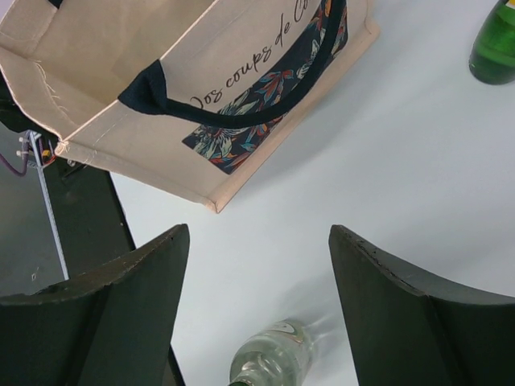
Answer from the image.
Robot, is the beverage bottle at column 492, row 58 under 200 mm from your finger tips? (Y/N)
Answer:
N
Measured only along the gripper's pointing direction, how far away from the fingertips is the bag at column 203, row 120? Measure in mm.
Answer:
around 120 mm
Looking down from my wrist, is the bag at column 203, row 120 off to my left? (Y/N)
Answer:
Y
